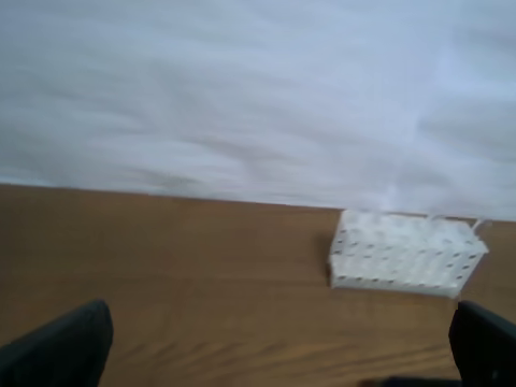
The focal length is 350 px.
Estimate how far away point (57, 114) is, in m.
0.498
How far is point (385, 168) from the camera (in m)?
0.577
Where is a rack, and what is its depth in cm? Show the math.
Pixel: (405, 253)
Opposite edges: (330, 248), (480, 260)
Apparent size = sqrt((480 - 330)**2 + (260 - 248)**2) = 150 px
True size ~ 18.9 cm
Distance from the camera = focal length * true size / apparent size = 350 * 18.9 / 150 = 44.1 cm
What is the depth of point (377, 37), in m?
0.461
